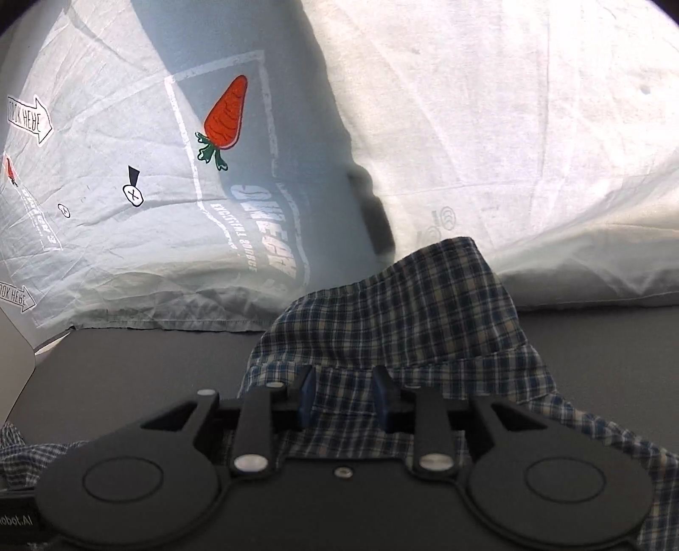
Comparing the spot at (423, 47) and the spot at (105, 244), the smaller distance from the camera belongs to the spot at (423, 47).
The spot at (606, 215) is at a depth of thirteen centimetres.
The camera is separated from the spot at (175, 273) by thirty centimetres.
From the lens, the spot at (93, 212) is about twenty-six centimetres away.
